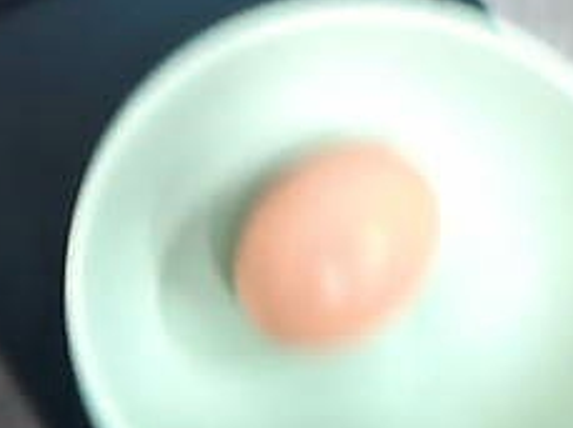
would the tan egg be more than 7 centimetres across no
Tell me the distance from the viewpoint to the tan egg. about 27.9 centimetres
